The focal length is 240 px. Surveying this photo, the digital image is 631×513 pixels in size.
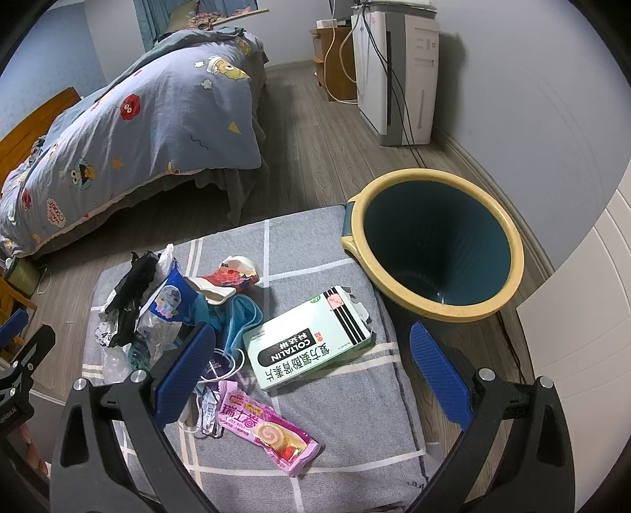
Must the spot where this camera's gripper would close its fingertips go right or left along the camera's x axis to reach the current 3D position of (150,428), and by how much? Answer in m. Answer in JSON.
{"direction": "left", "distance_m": 0.043}

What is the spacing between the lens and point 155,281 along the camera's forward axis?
0.25 meters

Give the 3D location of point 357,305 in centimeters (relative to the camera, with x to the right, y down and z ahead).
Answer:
(4.9, 5.1, 25.8)

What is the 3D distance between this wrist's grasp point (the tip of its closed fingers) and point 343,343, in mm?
118

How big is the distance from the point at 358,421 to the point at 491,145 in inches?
32.73

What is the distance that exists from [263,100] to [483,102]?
1.46 meters

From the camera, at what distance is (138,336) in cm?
23.1

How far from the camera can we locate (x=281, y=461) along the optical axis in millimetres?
166

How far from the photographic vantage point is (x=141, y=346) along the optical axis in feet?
0.80

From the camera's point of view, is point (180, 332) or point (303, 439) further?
point (180, 332)

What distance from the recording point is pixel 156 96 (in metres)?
0.42

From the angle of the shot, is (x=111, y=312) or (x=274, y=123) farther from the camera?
(x=274, y=123)

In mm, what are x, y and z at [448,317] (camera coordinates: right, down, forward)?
(142, 62, 219)

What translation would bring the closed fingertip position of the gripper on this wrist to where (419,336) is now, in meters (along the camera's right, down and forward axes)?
(0.046, -0.002, -0.033)

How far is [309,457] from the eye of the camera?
171 millimetres

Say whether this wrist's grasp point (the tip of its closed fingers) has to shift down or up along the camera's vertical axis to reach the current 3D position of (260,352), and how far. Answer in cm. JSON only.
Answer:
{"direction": "down", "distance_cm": 6.3}

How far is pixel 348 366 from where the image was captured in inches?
9.25

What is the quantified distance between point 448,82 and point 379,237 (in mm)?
794

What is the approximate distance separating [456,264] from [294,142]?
0.84 meters

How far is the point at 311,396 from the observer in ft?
0.73

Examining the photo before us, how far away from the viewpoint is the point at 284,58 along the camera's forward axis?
2196 millimetres

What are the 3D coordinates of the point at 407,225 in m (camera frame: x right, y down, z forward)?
(0.178, -0.060, 0.424)

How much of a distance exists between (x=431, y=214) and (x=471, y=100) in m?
0.59

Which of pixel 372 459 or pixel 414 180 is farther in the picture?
pixel 414 180

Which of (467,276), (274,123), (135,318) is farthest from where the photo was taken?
(274,123)

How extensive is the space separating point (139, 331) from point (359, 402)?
0.24 meters

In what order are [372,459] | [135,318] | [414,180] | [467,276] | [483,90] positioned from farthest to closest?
[483,90] > [467,276] > [414,180] > [135,318] > [372,459]
